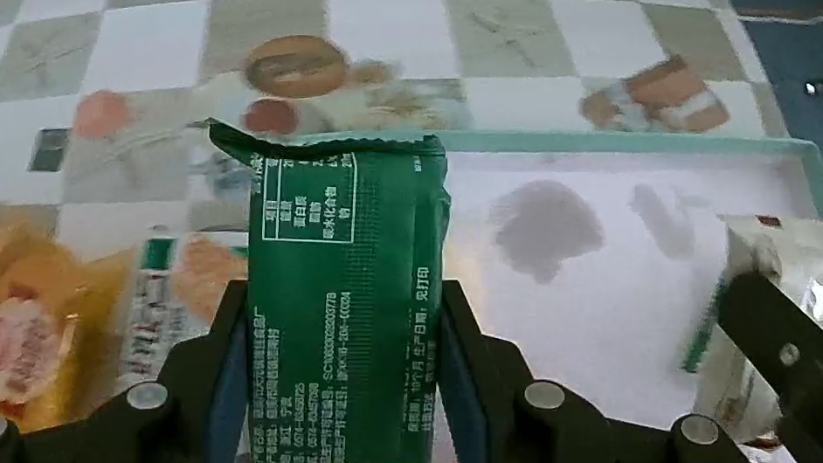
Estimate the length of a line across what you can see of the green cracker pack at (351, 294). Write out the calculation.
Actual size ~ 3.9 cm
Edges: (248, 294), (439, 294)
Apparent size = 439 - 248 = 191 px
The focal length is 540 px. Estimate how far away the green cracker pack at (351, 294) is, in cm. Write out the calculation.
Depth = focal length * actual size / apparent size = 540 * 3.9 / 191 = 11.0 cm
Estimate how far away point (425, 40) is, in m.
0.279
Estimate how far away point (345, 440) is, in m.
0.103
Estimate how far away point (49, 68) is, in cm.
27.3
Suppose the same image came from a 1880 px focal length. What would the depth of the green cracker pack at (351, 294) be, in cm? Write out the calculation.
Depth = focal length * actual size / apparent size = 1880 * 3.9 / 191 = 38.4 cm
